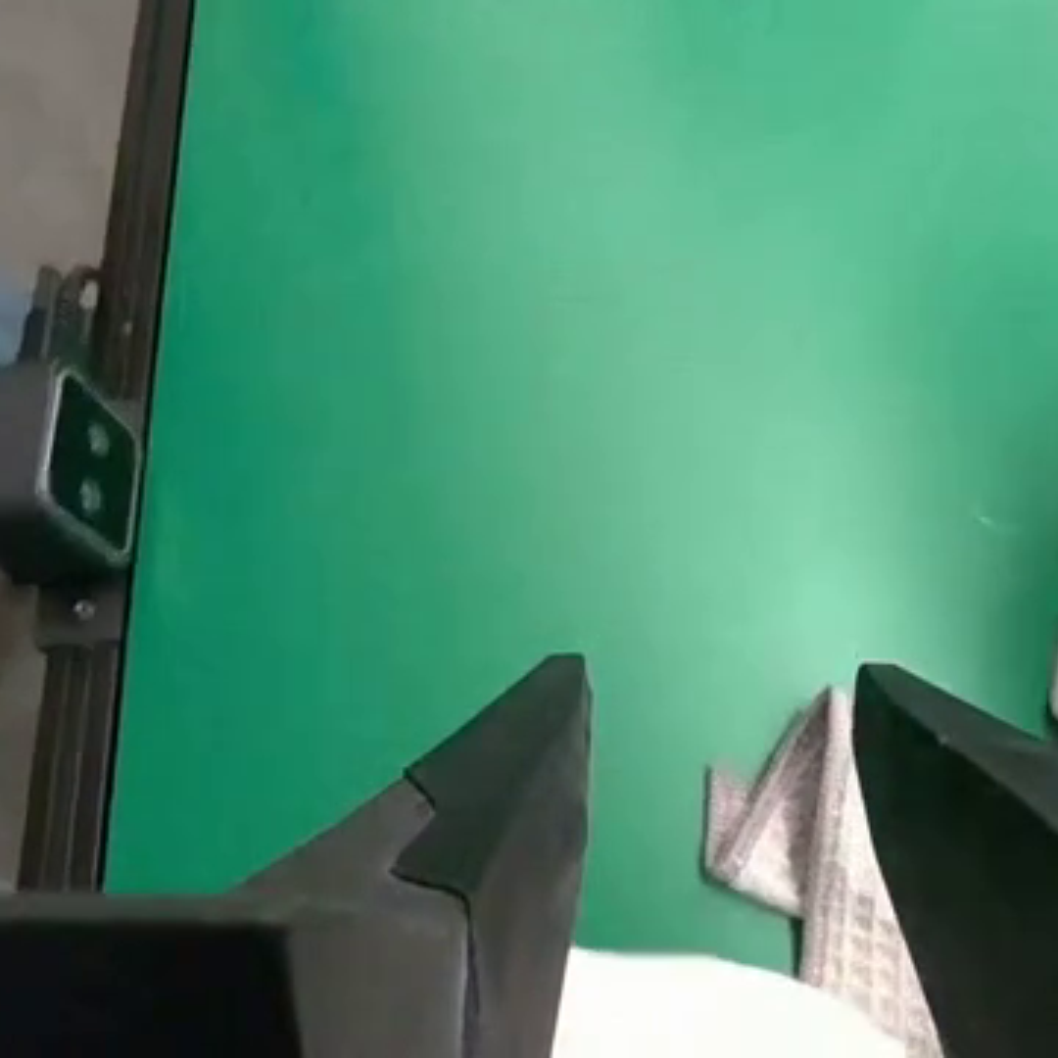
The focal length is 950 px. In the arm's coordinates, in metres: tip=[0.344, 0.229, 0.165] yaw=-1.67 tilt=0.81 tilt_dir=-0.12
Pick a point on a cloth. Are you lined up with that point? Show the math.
Cloth: at (789, 853)
Going straight down, the gripper lands at: (650, 865)
Error right in the image ≈ 0.037 m
Error up in the image ≈ 0.003 m
Image right, in the arm's axes = (cos(yaw), sin(yaw)) = (cos(-1.67), sin(-1.67)) = (-0.099, -0.995)
Image up, in the arm's axes = (-sin(yaw), cos(yaw)) = (0.995, -0.099)
Move = error right × image right + error up × image up = 0.037 × (-0.099, -0.995) + 0.003 × (0.995, -0.099) = (-0.001, -0.037) m
Goal = tip + move = (0.344, 0.229) + (-0.001, -0.037) = (0.343, 0.192) m
Distance to move = √((-0.001)² + (-0.037)²) = 0.037 m
Lined up (within 0.02 m)? 0.037 ≥ 0.02, so no
